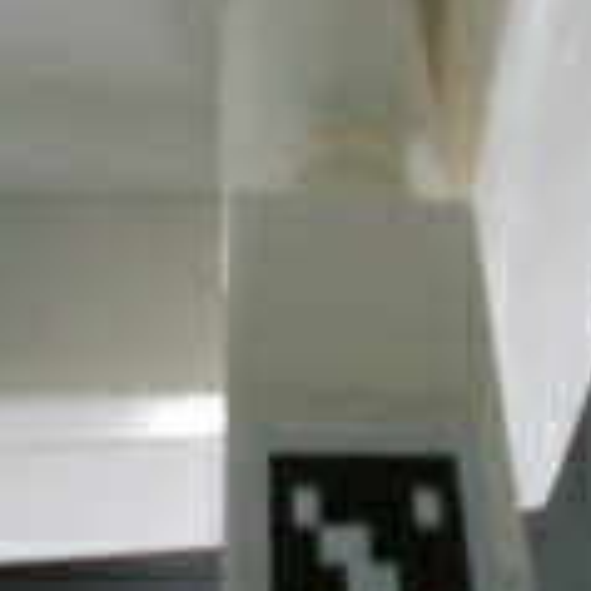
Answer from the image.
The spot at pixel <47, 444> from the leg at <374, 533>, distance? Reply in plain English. Straight-line distance, the spot at pixel <47, 444> to the leg at <374, 533>: 6.9 cm.
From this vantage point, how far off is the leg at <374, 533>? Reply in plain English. The range from the camera to the leg at <374, 533> is 8.1 cm.
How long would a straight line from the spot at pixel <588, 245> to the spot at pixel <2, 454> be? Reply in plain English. The distance separating the spot at pixel <588, 245> and the spot at pixel <2, 454> is roughly 9.4 cm.
